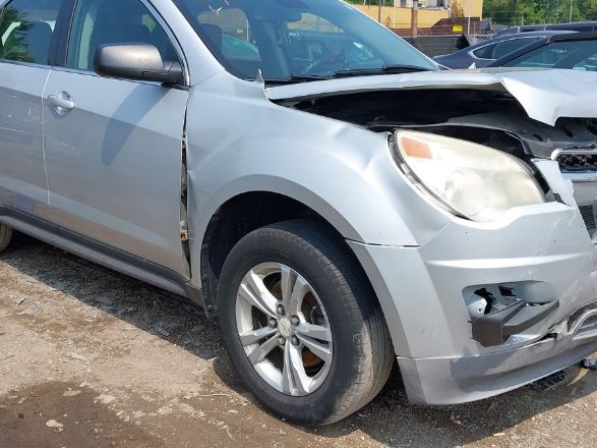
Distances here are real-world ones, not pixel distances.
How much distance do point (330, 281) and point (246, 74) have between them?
1121 millimetres

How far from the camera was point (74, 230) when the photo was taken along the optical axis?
13.1ft

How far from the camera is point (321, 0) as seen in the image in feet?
13.8

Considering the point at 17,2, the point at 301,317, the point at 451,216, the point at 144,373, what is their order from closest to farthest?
the point at 451,216 → the point at 301,317 → the point at 144,373 → the point at 17,2

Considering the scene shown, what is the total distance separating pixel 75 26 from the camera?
158 inches

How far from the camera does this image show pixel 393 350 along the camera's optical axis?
2.69m

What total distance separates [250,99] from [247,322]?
947 millimetres

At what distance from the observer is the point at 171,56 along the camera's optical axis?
3416 millimetres

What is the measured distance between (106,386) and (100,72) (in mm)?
1438

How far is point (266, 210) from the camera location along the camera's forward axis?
10.4ft

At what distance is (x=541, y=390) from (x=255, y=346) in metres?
1.32

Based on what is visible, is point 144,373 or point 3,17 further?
point 3,17

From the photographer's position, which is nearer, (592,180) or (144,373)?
(592,180)

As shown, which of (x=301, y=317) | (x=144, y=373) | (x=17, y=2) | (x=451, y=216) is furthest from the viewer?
(x=17, y=2)

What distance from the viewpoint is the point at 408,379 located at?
261 cm

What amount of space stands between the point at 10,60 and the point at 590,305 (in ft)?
11.8

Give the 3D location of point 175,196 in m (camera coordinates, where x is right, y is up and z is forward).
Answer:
(-0.55, 0.13, 3.25)

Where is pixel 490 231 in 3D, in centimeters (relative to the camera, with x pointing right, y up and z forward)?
(64, -3, 240)

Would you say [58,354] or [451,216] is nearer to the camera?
[451,216]

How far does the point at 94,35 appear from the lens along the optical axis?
154 inches

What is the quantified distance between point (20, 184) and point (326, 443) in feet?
8.29

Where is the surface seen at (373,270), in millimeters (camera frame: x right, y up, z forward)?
(263, -161, 2522)

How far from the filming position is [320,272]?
266cm
